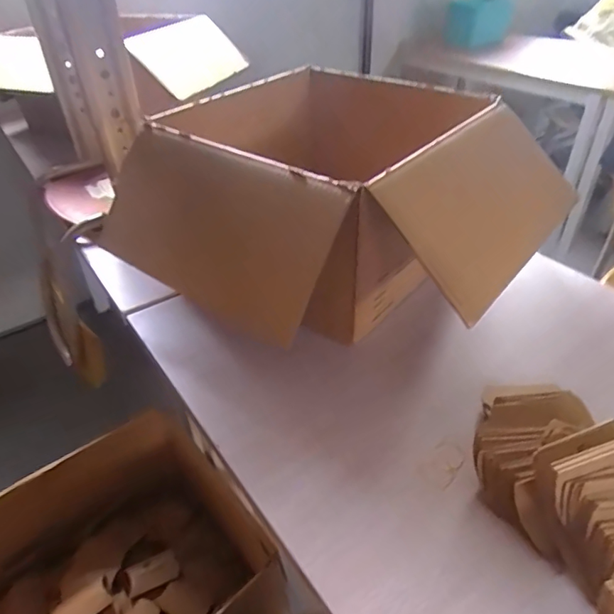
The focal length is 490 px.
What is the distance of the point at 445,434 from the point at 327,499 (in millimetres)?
150

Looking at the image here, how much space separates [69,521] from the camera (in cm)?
87.6

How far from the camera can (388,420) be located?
54.7 centimetres

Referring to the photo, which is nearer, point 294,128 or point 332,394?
point 332,394

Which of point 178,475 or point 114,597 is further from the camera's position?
point 178,475

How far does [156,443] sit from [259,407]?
42.8cm

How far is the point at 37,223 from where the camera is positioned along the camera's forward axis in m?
1.201

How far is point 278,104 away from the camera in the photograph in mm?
923

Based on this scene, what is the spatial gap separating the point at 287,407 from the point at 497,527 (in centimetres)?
24.2

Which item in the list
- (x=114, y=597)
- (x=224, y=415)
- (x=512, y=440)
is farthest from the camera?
(x=114, y=597)

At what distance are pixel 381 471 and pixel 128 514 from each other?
63.2cm

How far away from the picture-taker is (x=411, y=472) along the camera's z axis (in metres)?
0.494

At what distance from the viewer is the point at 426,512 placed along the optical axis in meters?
0.459

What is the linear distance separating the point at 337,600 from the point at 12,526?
683mm

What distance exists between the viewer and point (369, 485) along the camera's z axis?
48.5cm

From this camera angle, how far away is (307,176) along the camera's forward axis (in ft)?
1.757

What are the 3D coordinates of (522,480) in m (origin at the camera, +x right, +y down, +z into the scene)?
(0.195, 0.156, 0.443)

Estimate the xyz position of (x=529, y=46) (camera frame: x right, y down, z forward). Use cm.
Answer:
(107.4, -126.0, 237.3)

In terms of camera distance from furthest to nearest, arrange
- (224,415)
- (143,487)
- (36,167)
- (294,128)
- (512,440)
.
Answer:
(36,167)
(294,128)
(143,487)
(224,415)
(512,440)

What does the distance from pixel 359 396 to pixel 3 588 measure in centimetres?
73.2

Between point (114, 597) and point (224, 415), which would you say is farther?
point (114, 597)

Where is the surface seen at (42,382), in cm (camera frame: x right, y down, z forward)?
(-101.1, 29.0, 187.9)

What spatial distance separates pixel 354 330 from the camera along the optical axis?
0.644 m
